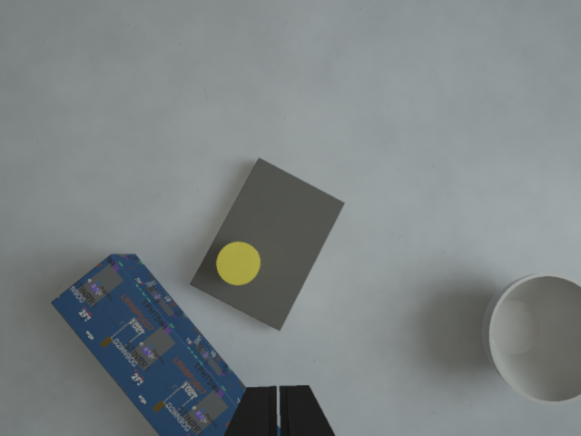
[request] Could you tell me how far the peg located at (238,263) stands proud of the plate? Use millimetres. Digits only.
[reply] 22
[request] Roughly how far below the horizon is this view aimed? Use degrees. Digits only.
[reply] 84
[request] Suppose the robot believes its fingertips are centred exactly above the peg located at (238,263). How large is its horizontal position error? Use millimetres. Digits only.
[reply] 43
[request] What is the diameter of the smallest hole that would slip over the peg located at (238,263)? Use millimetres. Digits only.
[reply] 31
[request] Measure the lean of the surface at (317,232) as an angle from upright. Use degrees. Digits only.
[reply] 90
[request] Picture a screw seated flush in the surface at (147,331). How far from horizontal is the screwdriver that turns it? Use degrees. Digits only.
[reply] 90
